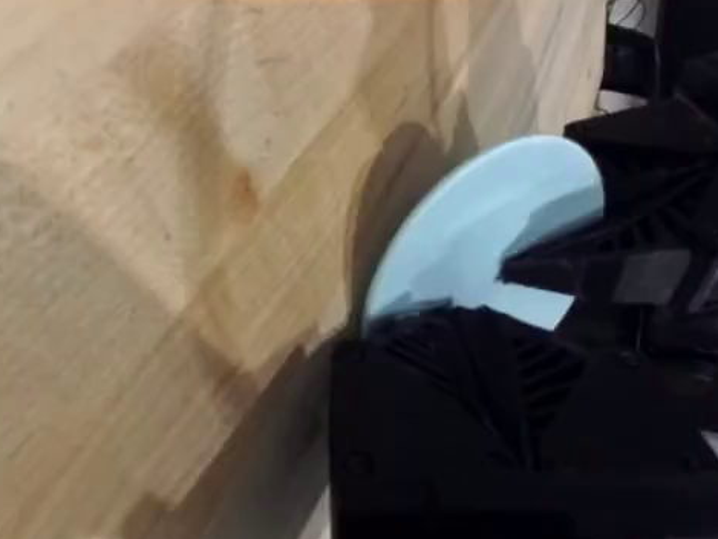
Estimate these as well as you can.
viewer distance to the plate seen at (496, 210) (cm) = 18.8
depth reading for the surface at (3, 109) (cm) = 7.5
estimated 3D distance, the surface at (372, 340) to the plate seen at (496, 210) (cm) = 6.2
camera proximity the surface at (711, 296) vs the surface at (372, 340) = surface at (372, 340)
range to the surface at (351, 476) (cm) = 12.3
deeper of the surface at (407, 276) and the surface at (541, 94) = surface at (541, 94)
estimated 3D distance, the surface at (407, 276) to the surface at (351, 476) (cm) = 7.6
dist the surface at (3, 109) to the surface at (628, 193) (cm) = 22.0
